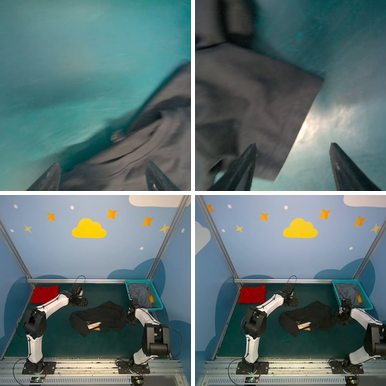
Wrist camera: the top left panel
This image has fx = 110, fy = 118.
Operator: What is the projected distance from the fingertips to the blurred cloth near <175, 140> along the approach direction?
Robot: Still 0.079m.
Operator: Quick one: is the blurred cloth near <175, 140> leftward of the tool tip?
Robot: nope
